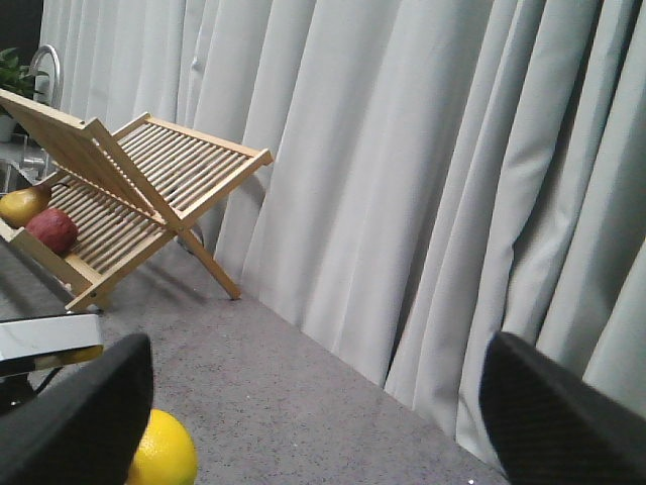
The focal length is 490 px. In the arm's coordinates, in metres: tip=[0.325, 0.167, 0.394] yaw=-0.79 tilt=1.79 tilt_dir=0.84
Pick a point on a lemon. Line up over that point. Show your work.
Lemon: at (165, 460)
Spot straight below the gripper: below the picture
Offset right in the picture ~ -0.078 m
Offset up in the picture ~ 0.221 m
Picture right, in the arm's axes = (cos(yaw), sin(yaw)) = (cos(-0.79), sin(-0.79)) = (0.704, -0.710)
Picture up, in the arm's axes = (-sin(yaw), cos(yaw)) = (0.710, 0.704)
Move = offset right * picture right + offset up * picture up = -0.078 * (0.704, -0.710) + 0.221 * (0.710, 0.704) = (0.102, 0.211) m
New position = tip + move = (0.325, 0.167) + (0.102, 0.211) = (0.427, 0.378) m
Length of the move = sqrt(0.102**2 + 0.211**2) = 0.234 m
Lined up before moving (within 0.02 m)? 0.234 >= 0.02, so no
